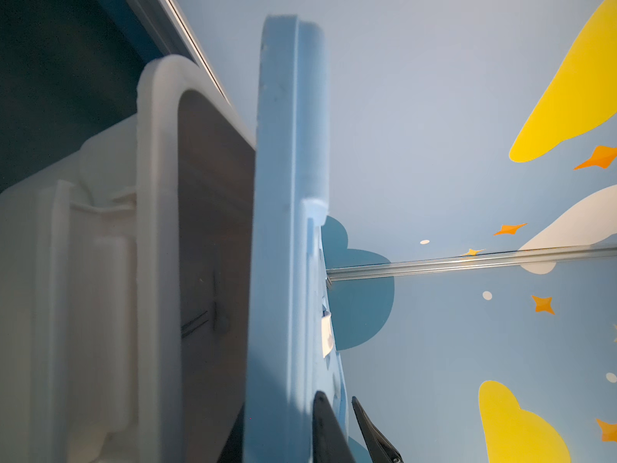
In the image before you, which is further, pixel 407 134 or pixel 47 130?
pixel 407 134

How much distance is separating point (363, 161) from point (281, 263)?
460 mm

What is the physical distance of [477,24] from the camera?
320 millimetres

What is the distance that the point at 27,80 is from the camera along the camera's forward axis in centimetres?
19.0

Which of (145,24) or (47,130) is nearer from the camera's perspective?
(47,130)

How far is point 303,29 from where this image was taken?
88 mm

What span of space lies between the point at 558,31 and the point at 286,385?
17.86 inches

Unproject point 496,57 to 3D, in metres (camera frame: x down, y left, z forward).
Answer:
(-0.191, -0.220, 0.354)

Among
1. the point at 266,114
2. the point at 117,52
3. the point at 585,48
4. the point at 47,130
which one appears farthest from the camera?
the point at 585,48

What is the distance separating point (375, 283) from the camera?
3.149 feet

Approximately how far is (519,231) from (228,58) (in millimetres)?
808

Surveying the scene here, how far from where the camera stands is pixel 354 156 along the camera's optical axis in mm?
489

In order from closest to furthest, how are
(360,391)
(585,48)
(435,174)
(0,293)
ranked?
(0,293) < (585,48) < (435,174) < (360,391)

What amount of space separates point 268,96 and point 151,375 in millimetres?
95

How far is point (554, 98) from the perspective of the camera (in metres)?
0.41

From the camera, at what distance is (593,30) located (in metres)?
0.34

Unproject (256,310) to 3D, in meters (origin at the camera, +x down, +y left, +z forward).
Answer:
(0.020, 0.014, 0.067)

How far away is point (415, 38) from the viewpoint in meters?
0.33

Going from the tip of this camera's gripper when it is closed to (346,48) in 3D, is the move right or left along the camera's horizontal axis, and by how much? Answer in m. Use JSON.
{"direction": "right", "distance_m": 0.052}

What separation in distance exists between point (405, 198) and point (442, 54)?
295 millimetres

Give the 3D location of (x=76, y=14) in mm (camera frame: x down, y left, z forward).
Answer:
(-188, 216, 238)

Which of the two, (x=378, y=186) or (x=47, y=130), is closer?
(x=47, y=130)

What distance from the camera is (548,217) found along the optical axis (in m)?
0.69

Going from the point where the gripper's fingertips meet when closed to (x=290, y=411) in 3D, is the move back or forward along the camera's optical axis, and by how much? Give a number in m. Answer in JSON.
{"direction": "back", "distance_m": 0.028}

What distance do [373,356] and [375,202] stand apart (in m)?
0.51

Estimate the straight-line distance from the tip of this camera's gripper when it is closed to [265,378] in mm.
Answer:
36

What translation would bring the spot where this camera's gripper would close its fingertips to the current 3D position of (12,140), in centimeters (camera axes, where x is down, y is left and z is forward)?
(-12.2, 20.5, 8.5)
